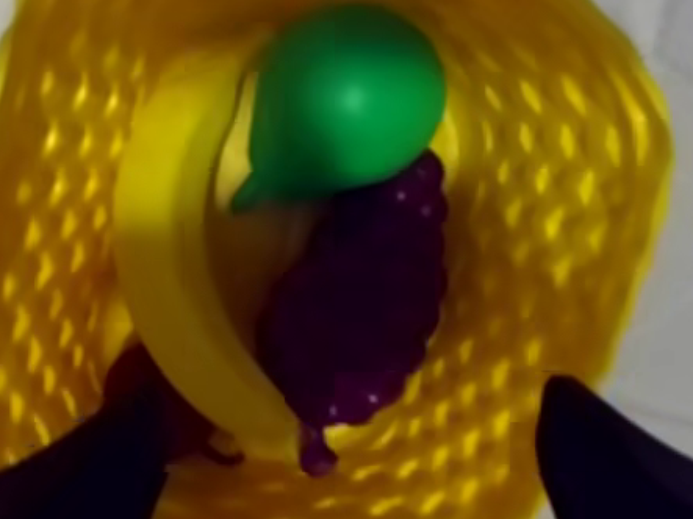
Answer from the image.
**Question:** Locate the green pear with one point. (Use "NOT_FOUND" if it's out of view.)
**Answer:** (351, 96)

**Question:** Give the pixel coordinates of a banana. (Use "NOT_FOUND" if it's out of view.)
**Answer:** (171, 269)

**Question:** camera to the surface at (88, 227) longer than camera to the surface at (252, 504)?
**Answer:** no

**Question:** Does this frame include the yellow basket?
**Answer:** yes

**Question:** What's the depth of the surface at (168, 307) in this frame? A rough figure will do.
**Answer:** Estimated at 20 centimetres.

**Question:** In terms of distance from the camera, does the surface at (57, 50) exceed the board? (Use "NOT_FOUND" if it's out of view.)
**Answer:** NOT_FOUND

